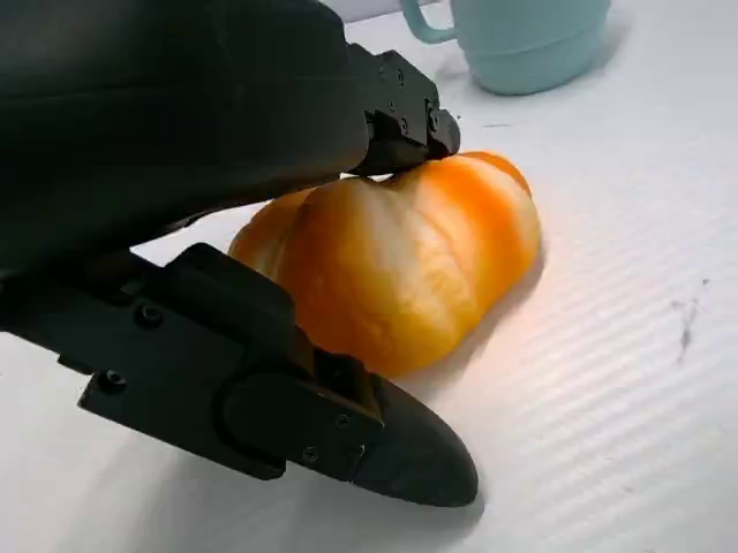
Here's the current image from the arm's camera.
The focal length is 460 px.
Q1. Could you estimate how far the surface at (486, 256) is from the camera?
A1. The surface at (486, 256) is at a depth of 0.126 m.

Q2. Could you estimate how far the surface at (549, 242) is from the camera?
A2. The surface at (549, 242) is at a depth of 0.153 m.

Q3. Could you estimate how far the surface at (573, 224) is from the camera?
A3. The surface at (573, 224) is at a depth of 0.155 m.

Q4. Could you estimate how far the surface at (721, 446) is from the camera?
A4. The surface at (721, 446) is at a depth of 0.094 m.

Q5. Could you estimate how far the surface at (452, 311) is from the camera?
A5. The surface at (452, 311) is at a depth of 0.121 m.

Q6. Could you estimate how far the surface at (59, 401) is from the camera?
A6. The surface at (59, 401) is at a depth of 0.183 m.

